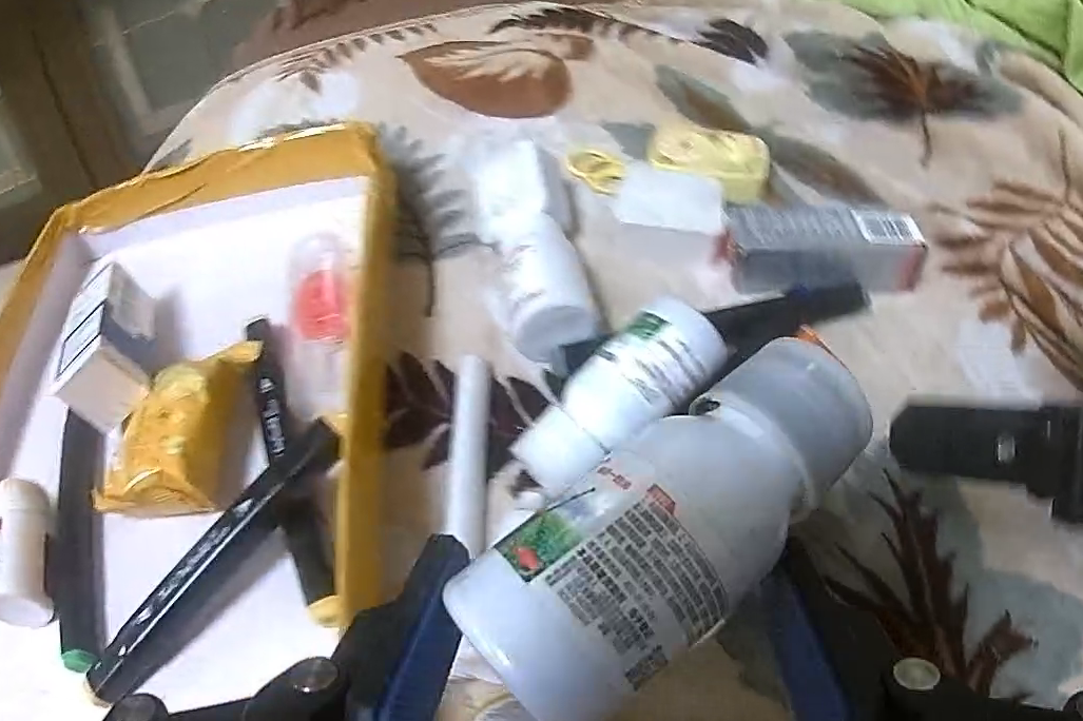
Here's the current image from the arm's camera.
**Quick one: is the large white bottle @ (648, 551) under 7 centimetres wide? Yes or no?**
yes

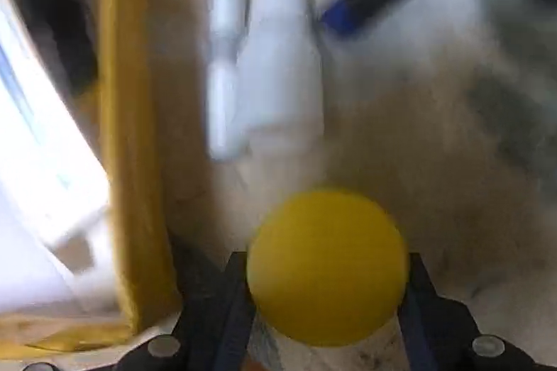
**Quick one: is the yellow cap @ (327, 259) under 5 centimetres wide? Yes or no?**
yes

